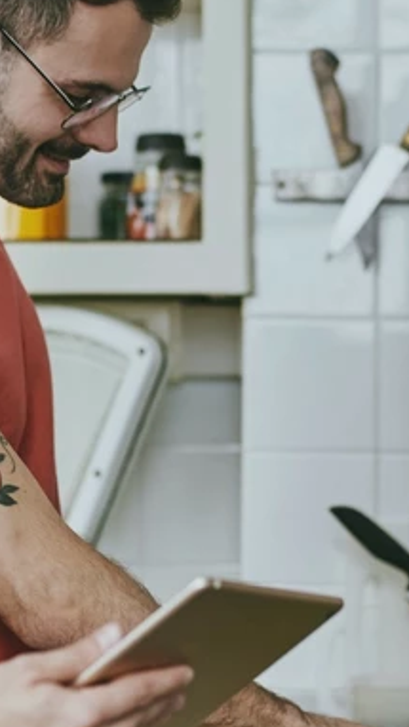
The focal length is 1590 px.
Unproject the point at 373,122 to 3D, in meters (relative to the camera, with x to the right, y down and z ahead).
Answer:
(0.22, -0.31, 2.05)

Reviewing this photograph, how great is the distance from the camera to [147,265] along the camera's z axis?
1.97m

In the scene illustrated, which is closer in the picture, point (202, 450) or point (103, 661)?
point (103, 661)

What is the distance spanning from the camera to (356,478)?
2.03 meters

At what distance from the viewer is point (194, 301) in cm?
216

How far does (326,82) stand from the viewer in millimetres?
2023

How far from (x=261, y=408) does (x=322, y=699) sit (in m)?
0.38

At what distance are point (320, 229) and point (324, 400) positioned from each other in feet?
0.72

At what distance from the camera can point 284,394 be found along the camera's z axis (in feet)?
6.69

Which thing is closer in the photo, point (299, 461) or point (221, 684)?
point (221, 684)

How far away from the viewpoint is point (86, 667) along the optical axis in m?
0.92

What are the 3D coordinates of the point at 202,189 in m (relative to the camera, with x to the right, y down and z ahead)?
(0.00, -0.22, 1.99)

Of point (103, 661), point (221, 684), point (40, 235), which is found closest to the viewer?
point (103, 661)

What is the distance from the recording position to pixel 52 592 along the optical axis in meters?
1.21

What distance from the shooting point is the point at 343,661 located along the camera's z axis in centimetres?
202

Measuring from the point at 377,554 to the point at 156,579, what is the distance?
38cm

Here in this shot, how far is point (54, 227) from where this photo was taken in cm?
204

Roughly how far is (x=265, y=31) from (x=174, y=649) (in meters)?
1.30

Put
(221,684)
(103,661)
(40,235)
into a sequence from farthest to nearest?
(40,235)
(221,684)
(103,661)

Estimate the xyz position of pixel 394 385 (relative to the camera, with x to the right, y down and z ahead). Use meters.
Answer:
(0.24, 0.03, 2.03)

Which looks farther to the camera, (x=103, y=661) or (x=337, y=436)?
(x=337, y=436)

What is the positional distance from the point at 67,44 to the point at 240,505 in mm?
962

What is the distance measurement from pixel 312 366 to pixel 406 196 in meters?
0.25
